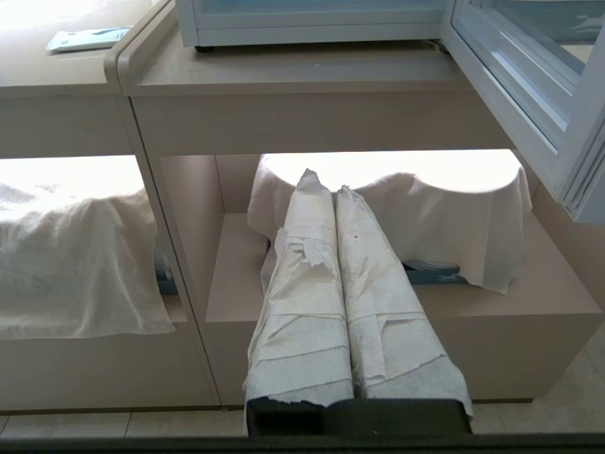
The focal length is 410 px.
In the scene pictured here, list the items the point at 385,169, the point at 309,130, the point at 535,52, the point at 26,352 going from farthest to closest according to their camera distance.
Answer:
the point at 26,352 → the point at 385,169 → the point at 309,130 → the point at 535,52

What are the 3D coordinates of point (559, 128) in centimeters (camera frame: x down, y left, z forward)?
(-6.6, -17.2, 27.4)

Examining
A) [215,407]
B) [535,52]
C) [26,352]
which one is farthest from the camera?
[215,407]

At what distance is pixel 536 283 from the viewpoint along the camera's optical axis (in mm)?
903

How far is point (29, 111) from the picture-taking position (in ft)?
1.678

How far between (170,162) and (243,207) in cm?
46.2

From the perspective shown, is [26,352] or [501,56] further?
[26,352]

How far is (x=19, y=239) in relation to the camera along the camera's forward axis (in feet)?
2.590

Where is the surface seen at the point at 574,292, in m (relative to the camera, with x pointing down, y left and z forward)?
(0.143, -0.589, 0.885)

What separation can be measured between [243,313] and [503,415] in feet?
2.548

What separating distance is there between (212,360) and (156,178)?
0.497 metres

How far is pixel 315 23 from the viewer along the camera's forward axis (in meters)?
0.540

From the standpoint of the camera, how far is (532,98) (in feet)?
1.028

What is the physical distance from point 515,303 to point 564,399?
50.1cm

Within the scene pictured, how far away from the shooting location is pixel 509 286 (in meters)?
0.895

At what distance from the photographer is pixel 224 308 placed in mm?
853

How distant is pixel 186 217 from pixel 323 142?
299mm

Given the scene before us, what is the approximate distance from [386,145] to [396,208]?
22.9 centimetres

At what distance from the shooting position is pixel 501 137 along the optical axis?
55.8cm

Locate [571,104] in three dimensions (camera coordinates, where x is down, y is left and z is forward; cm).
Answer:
(-8.3, -18.4, 27.9)

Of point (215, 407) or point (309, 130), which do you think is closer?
point (309, 130)

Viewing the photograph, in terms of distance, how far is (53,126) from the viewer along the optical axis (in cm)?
52.8

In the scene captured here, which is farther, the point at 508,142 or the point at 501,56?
the point at 508,142
